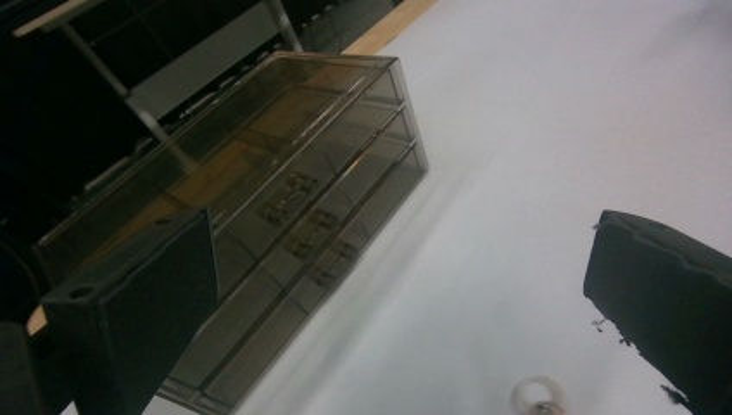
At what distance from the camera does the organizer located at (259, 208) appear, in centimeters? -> 20.4 centimeters
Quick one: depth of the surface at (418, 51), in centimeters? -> 45.5 centimeters
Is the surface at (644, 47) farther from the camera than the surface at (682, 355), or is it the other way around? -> the surface at (644, 47)
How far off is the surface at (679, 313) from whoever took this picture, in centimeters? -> 6.6 centimeters
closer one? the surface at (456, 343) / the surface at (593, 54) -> the surface at (456, 343)
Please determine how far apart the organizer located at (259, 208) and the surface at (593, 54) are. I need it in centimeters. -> 33.9 centimeters
